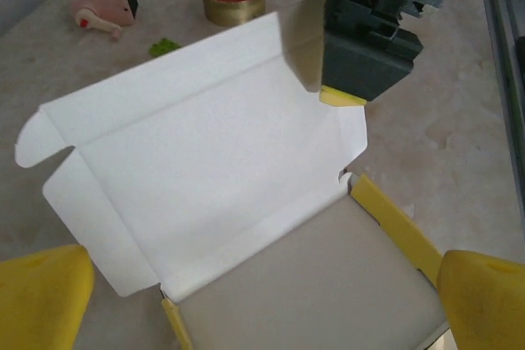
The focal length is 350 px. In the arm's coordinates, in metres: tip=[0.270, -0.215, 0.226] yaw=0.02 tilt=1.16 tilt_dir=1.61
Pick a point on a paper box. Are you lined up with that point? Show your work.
Paper box: at (191, 184)
Spot straight below the gripper: below the image
Error right in the image ~ -0.055 m
Error up in the image ~ 0.103 m
Image right, in the arm's axes = (cos(yaw), sin(yaw)) = (cos(0.02), sin(0.02)) = (1.000, 0.020)
Image up, in the arm's axes = (-sin(yaw), cos(yaw)) = (-0.020, 1.000)
Move = error right * image right + error up * image up = -0.055 * (1.000, 0.020) + 0.103 * (-0.020, 1.000) = (-0.057, 0.102) m
Target = tip + move = (0.270, -0.215) + (-0.057, 0.102) = (0.213, -0.113) m
Length of the move = sqrt((-0.057)**2 + 0.102**2) = 0.117 m
Lined up (within 0.02 m)? 0.117 >= 0.02, so no
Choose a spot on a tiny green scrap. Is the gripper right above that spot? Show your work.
Tiny green scrap: at (165, 44)
Spot straight below the gripper: below the image
Error right in the image ~ -0.143 m
Error up in the image ~ 0.377 m
Image right, in the arm's axes = (cos(yaw), sin(yaw)) = (cos(0.02), sin(0.02)) = (1.000, 0.020)
Image up, in the arm's axes = (-sin(yaw), cos(yaw)) = (-0.020, 1.000)
Move = error right * image right + error up * image up = -0.143 * (1.000, 0.020) + 0.377 * (-0.020, 1.000) = (-0.151, 0.374) m
Target = tip + move = (0.270, -0.215) + (-0.151, 0.374) = (0.119, 0.159) m
Length of the move = sqrt((-0.151)**2 + 0.374**2) = 0.403 m
Lined up (within 0.02 m)? 0.403 >= 0.02, so no
